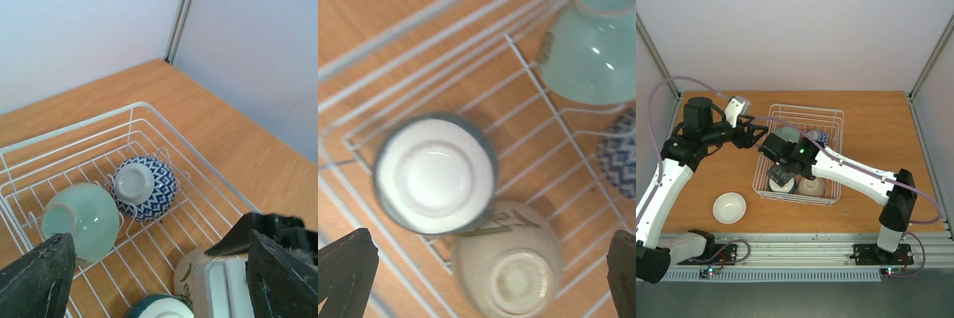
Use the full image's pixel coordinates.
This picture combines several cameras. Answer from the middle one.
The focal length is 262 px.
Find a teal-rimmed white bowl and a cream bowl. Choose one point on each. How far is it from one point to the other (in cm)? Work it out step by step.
Teal-rimmed white bowl: at (435, 174), depth ≈ 20.0 cm
Cream bowl: at (510, 265), depth ≈ 21.5 cm
Gap across the image ≈ 9.6 cm
Depth gap = 21.5 − 20.0 = 1.5 cm
Straight-line distance = √(gap across the image² + depth gap²) = √(9.6² + 1.5²) = 9.7 cm
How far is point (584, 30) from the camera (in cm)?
20.2
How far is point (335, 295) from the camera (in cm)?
7.7
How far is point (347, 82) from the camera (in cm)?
24.7
